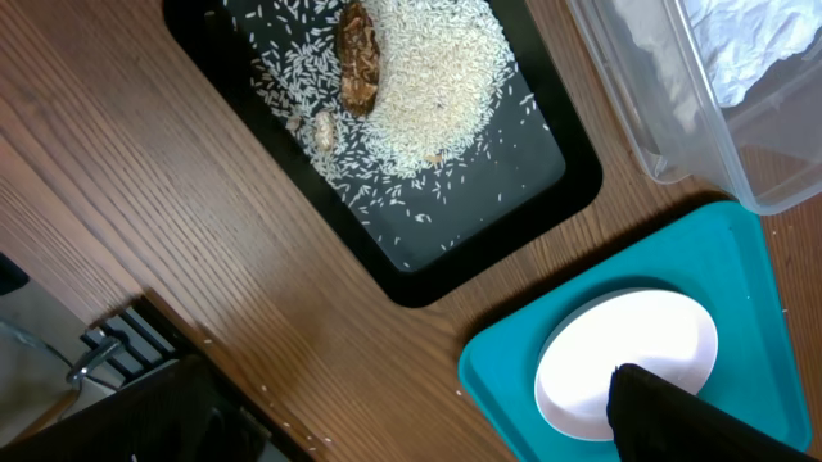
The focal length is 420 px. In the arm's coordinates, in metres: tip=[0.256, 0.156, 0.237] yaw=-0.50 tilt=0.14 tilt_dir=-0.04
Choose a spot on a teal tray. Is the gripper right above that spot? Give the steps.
Teal tray: pixel (703, 261)
Going straight down, the gripper lands at: (371, 156)
Error right in the picture ≈ 0.308 m
Error up in the picture ≈ -0.104 m
Picture right, in the arm's axes = (cos(yaw), sin(yaw)) = (cos(-0.50), sin(-0.50)) = (0.878, -0.479)
Picture up, in the arm's axes = (-sin(yaw), cos(yaw)) = (0.479, 0.878)
Move = error right × picture right + error up × picture up = 0.308 × (0.878, -0.479) + (-0.104) × (0.479, 0.878) = (0.221, -0.239) m
Target = tip + move = (0.256, 0.156) + (0.221, -0.239) = (0.477, -0.083) m
Length of the move = √(0.221² + (-0.239)²) = 0.326 m
Lined up (within 0.02 m)? 0.326 ≥ 0.02, so no
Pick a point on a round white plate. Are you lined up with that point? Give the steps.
Round white plate: pixel (646, 327)
Going straight down, the gripper lands at: (371, 156)
Error right in the picture ≈ 0.259 m
Error up in the picture ≈ -0.170 m
Picture right, in the arm's axes = (cos(yaw), sin(yaw)) = (cos(-0.50), sin(-0.50)) = (0.878, -0.479)
Picture up, in the arm's axes = (-sin(yaw), cos(yaw)) = (0.479, 0.878)
Move = error right × picture right + error up × picture up = 0.259 × (0.878, -0.479) + (-0.170) × (0.479, 0.878) = (0.146, -0.273) m
Target = tip + move = (0.256, 0.156) + (0.146, -0.273) = (0.402, -0.117) m
Length of the move = √(0.146² + (-0.273)²) = 0.310 m
Lined up (within 0.02 m)? 0.310 ≥ 0.02, so no
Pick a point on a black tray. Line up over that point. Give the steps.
Black tray: pixel (543, 173)
Going straight down, the gripper lands at: (371, 156)
Error right in the picture ≈ 0.138 m
Error up in the picture ≈ -0.017 m
Picture right, in the arm's axes = (cos(yaw), sin(yaw)) = (cos(-0.50), sin(-0.50)) = (0.878, -0.479)
Picture up, in the arm's axes = (-sin(yaw), cos(yaw)) = (0.479, 0.878)
Move = error right × picture right + error up × picture up = 0.138 × (0.878, -0.479) + (-0.017) × (0.479, 0.878) = (0.113, -0.081) m
Target = tip + move = (0.256, 0.156) + (0.113, -0.081) = (0.369, 0.075) m
Length of the move = √(0.113² + (-0.081)²) = 0.139 m
Lined up before moving (within 0.02 m)? 0.139 ≥ 0.02, so no
